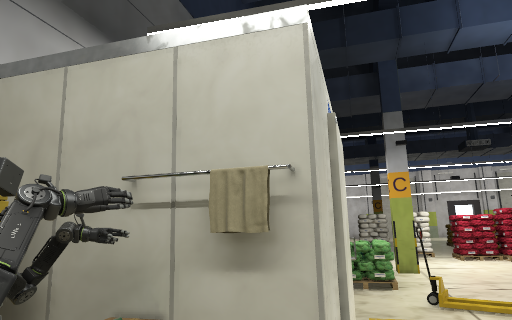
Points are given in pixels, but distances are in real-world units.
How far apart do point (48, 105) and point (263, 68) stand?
134.8cm

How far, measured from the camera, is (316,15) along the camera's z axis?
1049.3cm

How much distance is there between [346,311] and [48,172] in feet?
6.67

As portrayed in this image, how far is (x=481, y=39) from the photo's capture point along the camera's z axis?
808.4 centimetres

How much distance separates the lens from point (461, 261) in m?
11.21

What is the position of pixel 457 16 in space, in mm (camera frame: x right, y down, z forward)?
(4366, -3109, 7636)

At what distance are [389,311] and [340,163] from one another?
3.55 metres

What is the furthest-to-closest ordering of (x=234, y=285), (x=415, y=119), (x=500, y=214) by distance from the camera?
(x=415, y=119) > (x=500, y=214) > (x=234, y=285)

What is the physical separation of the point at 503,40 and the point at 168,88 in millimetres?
9117

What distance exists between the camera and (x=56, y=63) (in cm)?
216.7

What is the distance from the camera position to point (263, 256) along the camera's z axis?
1616mm

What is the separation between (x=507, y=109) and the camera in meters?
14.30

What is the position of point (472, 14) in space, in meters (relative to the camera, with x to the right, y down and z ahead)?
(4.643, -3.120, 7.558)

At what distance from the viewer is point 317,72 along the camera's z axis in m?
2.08

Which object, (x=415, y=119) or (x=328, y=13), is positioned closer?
(x=328, y=13)

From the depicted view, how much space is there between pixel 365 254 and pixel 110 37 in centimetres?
610.7

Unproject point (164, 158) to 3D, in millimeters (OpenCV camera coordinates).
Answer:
(-480, -8, 1847)

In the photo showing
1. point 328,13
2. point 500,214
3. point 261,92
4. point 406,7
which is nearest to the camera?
point 261,92

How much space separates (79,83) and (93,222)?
0.83 metres

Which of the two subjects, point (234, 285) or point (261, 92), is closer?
point (234, 285)

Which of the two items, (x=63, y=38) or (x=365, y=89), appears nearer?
(x=63, y=38)

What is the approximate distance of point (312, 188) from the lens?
5.258ft

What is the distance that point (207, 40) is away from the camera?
1.89 metres
